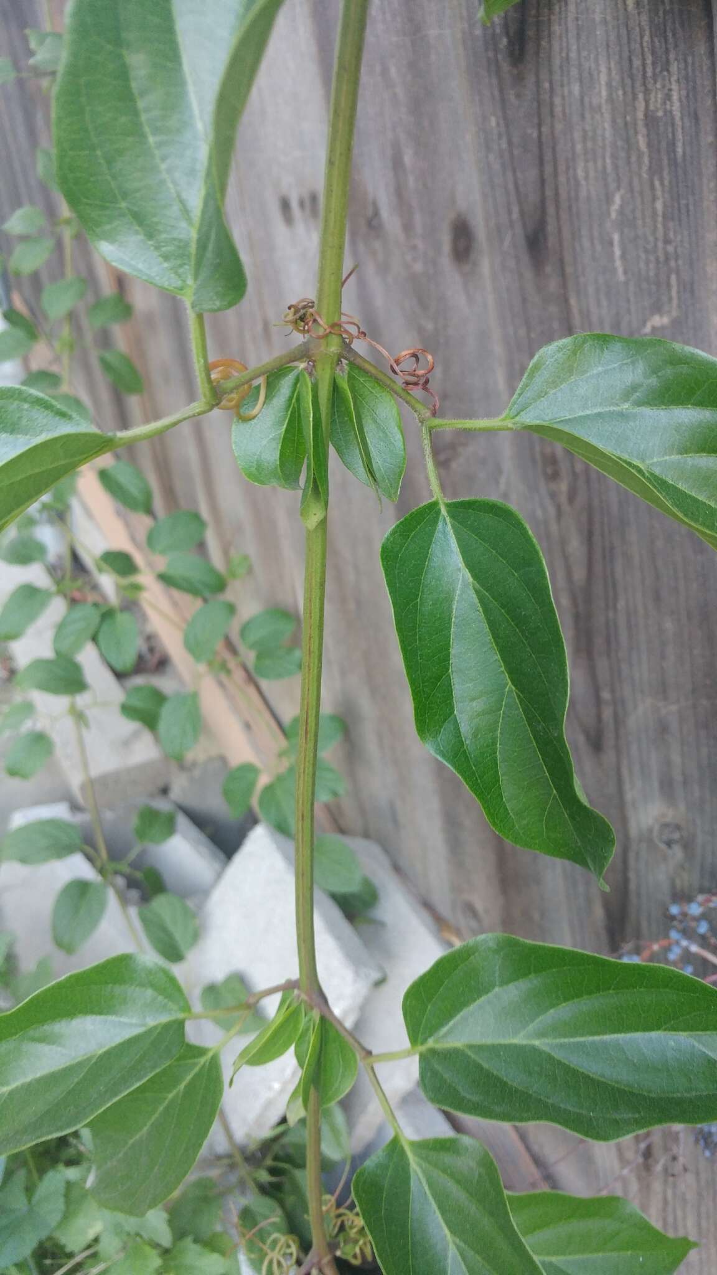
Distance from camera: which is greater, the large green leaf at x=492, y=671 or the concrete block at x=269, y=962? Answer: For the large green leaf at x=492, y=671 versus the concrete block at x=269, y=962, the deeper object is the concrete block.
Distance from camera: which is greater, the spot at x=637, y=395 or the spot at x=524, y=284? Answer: For the spot at x=637, y=395 versus the spot at x=524, y=284, the deeper object is the spot at x=524, y=284.
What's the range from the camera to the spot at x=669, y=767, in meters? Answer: The spot at x=669, y=767 has a depth from the camera of 0.444 m.
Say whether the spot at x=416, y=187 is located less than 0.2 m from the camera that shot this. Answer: no
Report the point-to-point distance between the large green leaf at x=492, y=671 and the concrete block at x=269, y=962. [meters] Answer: From the large green leaf at x=492, y=671 to the concrete block at x=269, y=962 it is 0.364 m.
